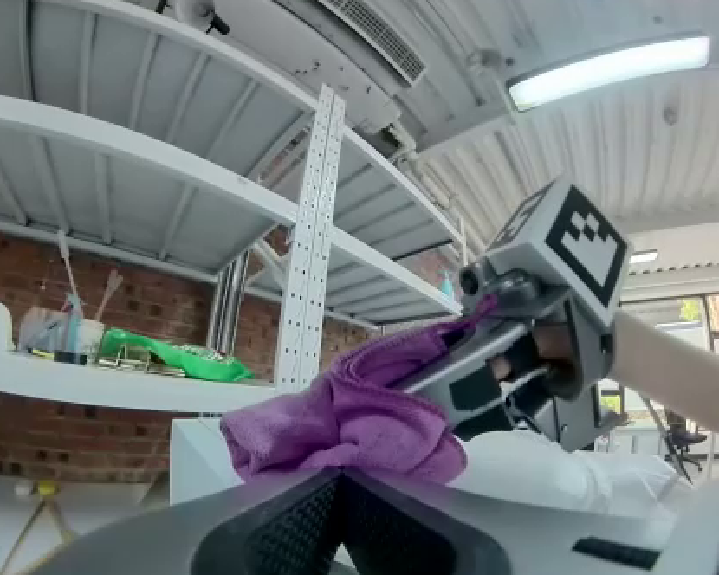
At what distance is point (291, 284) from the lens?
1.821 feet

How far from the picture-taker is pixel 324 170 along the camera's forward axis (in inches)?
28.67

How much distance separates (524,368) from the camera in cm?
12.8

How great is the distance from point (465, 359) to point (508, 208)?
319.9 centimetres

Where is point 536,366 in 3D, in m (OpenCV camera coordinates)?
(0.100, 0.040, 0.128)

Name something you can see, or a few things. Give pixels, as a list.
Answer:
- cloth (349, 418)

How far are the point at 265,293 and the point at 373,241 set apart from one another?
28.35 inches

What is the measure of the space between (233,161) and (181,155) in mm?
646

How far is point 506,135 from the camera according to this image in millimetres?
1916

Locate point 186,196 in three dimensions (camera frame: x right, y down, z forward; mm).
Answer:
(-396, -230, 543)

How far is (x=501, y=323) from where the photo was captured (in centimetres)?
13.6

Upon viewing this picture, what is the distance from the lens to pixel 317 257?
636 mm

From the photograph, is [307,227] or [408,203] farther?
[408,203]

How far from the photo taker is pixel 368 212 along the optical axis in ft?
4.327

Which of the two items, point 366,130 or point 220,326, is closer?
point 220,326

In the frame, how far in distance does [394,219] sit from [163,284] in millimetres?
1096

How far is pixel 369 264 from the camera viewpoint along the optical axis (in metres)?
0.793
